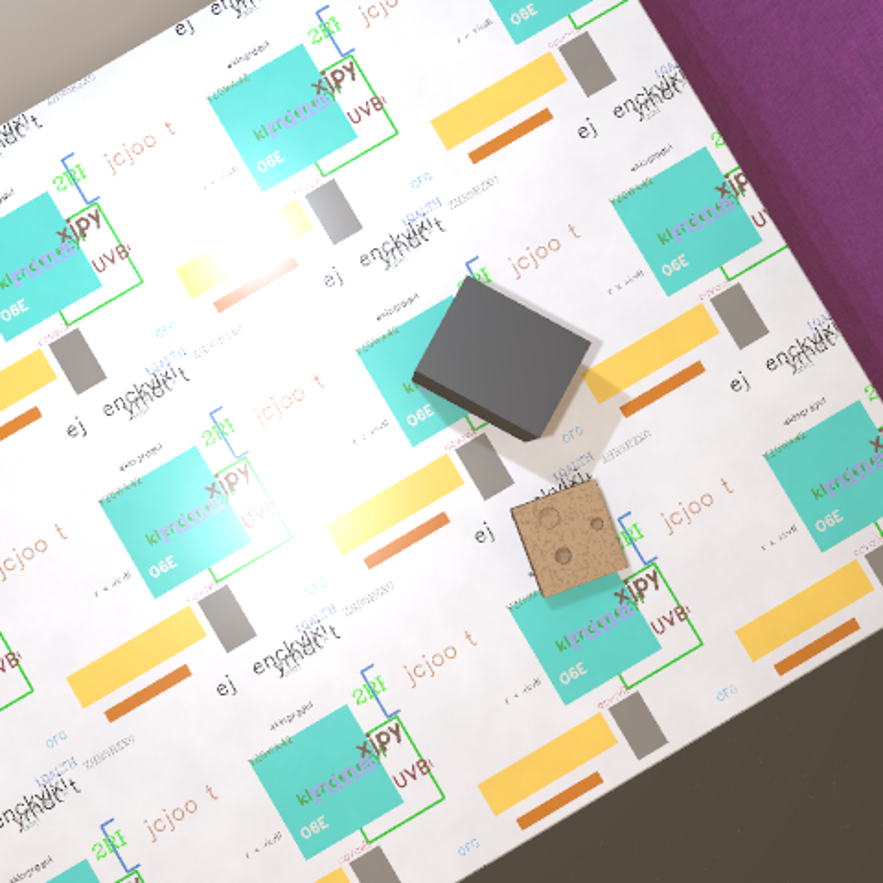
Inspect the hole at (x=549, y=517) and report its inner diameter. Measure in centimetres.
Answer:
1.7
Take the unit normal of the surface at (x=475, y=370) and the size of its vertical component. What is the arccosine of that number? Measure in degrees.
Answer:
0
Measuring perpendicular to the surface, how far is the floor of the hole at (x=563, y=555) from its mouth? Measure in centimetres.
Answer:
0.8
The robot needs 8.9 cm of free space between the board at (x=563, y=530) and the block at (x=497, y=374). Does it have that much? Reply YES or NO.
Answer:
NO
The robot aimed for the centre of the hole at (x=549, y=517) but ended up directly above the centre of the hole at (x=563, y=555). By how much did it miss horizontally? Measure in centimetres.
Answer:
3.1
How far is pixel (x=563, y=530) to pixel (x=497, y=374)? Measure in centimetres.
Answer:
14.4
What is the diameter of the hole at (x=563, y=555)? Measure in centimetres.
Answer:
1.3
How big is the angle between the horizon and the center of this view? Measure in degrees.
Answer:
86
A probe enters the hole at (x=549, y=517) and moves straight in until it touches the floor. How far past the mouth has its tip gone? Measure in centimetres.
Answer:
0.5
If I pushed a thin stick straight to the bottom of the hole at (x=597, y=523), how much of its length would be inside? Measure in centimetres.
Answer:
0.7
